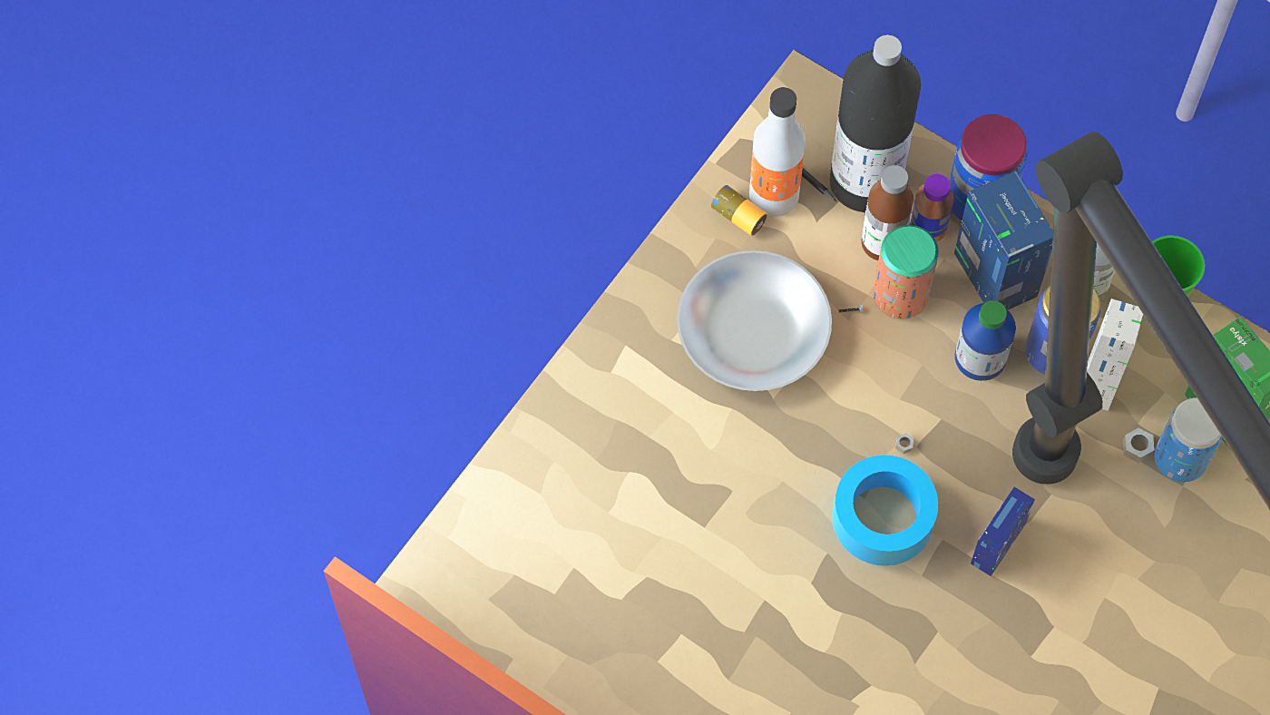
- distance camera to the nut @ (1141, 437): 10 feet
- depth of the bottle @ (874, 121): 10 feet
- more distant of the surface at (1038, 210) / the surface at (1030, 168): The surface at (1030, 168)
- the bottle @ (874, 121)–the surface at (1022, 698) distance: 2 feet
